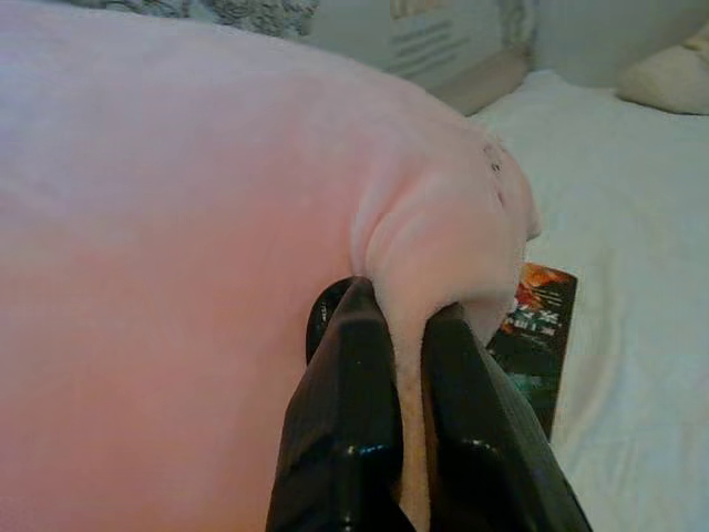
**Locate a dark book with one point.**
[537, 321]

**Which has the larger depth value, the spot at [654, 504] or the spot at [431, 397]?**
the spot at [654, 504]

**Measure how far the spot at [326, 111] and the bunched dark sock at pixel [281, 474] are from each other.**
This photo doesn't show any bunched dark sock.

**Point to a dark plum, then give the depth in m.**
This photo doesn't show any dark plum.

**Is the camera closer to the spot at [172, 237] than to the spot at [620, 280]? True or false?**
true

